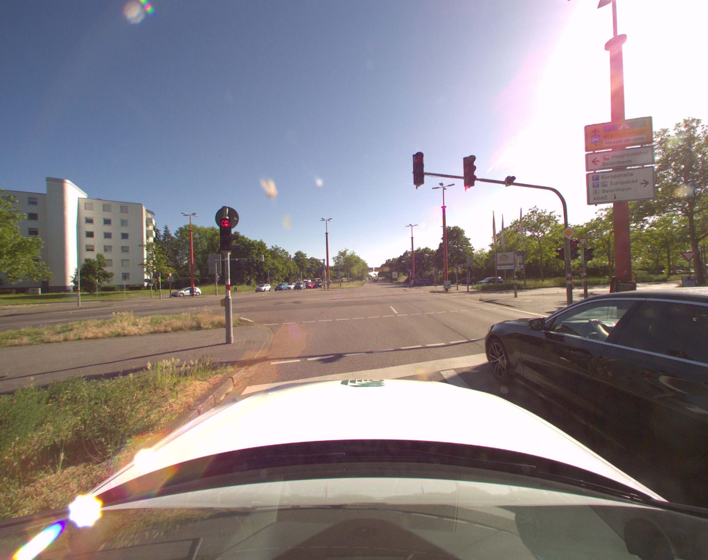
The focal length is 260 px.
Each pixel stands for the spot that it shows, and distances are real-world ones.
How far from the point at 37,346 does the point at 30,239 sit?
170ft

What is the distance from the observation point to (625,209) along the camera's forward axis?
26.8 metres

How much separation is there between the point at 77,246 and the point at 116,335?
6404 cm

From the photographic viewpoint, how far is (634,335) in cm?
219

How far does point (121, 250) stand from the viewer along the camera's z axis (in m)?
55.4

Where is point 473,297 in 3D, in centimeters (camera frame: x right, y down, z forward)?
(871, 146, 2021)

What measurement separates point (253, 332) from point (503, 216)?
38.3 metres

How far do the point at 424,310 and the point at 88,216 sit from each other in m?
70.8

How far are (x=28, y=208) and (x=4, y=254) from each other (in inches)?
783

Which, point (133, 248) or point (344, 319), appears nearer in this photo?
point (344, 319)

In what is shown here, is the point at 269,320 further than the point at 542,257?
No

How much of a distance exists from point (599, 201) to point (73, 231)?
74.8 meters

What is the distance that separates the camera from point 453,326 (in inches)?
339

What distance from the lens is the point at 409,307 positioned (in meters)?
14.5

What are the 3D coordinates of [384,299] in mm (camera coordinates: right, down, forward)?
(1942, 1607, 20140)

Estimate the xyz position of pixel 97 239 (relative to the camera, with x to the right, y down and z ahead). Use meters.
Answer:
(-52.65, -7.68, 53.36)

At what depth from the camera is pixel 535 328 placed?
311 cm

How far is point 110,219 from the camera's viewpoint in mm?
54377

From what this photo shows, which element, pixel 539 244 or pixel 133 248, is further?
pixel 133 248

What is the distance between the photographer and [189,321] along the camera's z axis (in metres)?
9.41

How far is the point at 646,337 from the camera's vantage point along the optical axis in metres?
2.22

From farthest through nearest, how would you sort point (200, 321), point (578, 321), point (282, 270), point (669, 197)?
point (282, 270)
point (669, 197)
point (200, 321)
point (578, 321)

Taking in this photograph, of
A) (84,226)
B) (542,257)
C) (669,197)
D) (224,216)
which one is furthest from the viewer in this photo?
(84,226)
